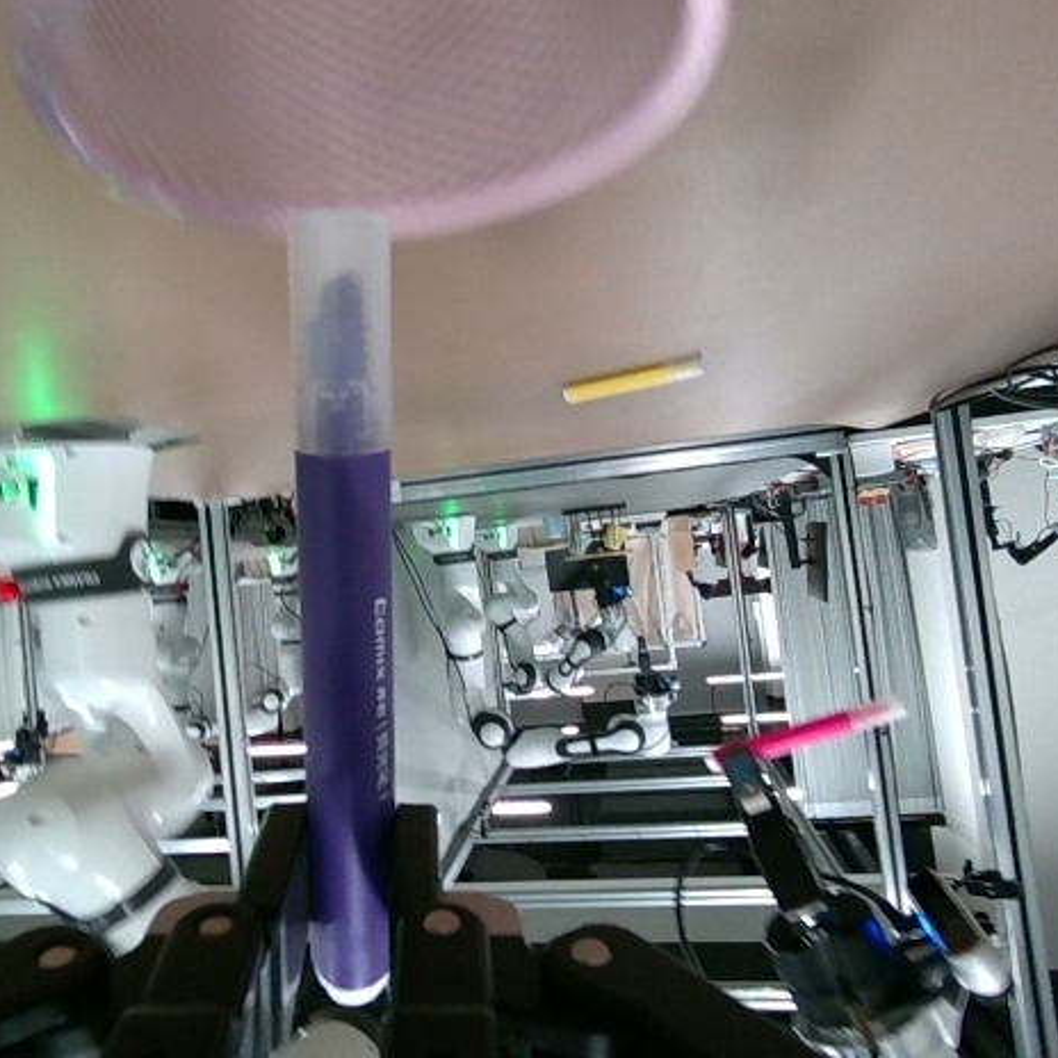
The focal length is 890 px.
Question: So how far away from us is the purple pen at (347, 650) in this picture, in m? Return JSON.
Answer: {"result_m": 0.139}

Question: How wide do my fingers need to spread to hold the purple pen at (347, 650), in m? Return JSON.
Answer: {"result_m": 0.014}

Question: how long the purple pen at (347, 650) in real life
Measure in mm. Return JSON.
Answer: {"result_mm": 129}

